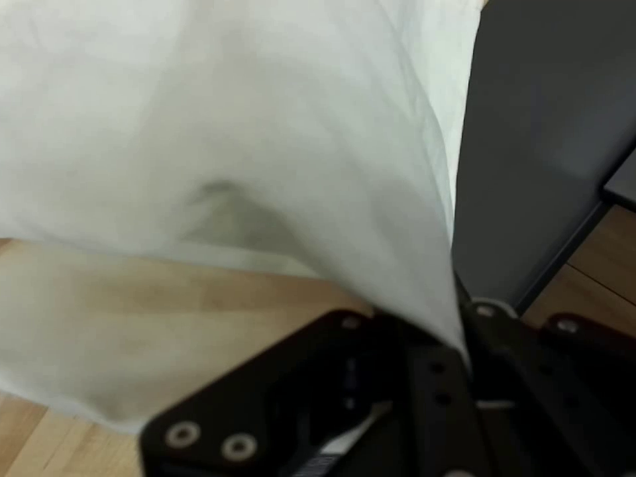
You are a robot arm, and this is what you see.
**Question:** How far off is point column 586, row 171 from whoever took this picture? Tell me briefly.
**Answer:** Point column 586, row 171 is at a depth of 195.5 cm.

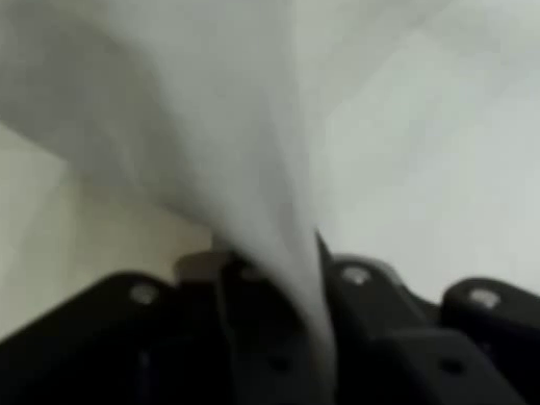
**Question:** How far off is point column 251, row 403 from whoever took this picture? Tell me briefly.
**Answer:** Point column 251, row 403 is at a depth of 9.1 cm.

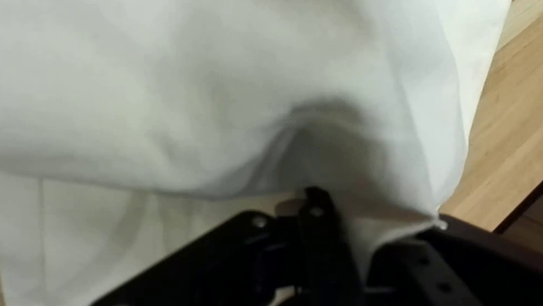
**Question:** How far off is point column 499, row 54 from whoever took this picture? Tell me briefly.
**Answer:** Point column 499, row 54 is at a depth of 27.9 cm.

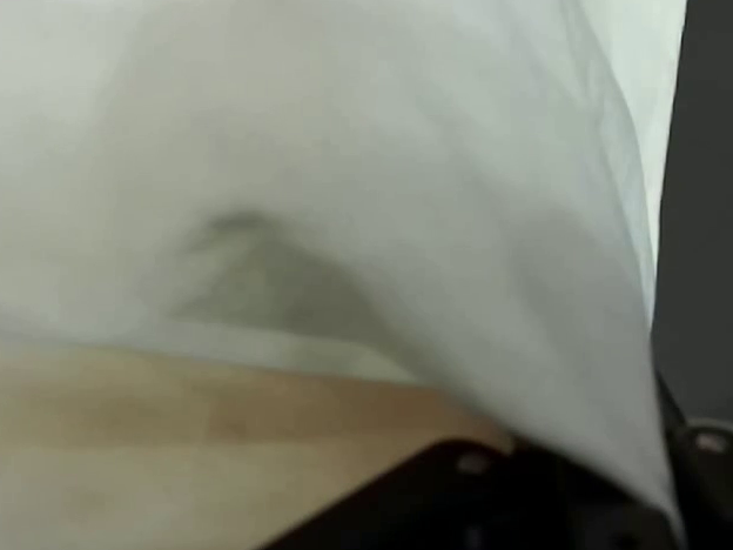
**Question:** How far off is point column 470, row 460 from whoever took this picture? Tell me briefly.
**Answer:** Point column 470, row 460 is at a depth of 11.6 cm.

